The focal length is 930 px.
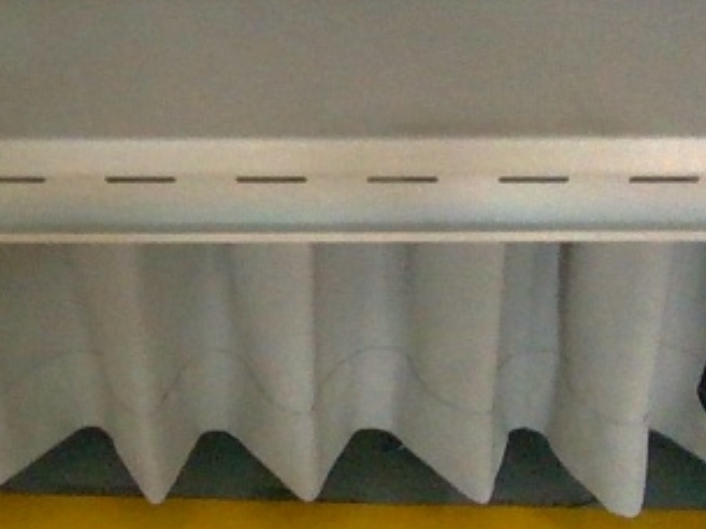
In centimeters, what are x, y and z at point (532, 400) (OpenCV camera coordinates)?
(15.6, 11.8, 87.3)

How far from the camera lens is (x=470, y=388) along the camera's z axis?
827 millimetres

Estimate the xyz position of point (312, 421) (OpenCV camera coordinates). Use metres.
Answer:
(-0.038, 0.134, 0.821)

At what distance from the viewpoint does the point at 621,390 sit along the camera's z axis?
2.690 feet

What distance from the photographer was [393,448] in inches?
33.98

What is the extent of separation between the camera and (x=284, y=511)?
82.7 cm

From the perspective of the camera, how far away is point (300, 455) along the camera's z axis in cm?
81.2

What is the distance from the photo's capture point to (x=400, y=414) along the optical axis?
0.86 metres

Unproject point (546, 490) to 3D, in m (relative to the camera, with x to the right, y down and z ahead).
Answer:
(0.162, 0.192, 0.852)

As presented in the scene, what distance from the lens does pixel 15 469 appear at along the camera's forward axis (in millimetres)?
773

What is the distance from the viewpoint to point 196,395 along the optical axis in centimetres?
83.6

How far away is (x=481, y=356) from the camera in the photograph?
819 mm
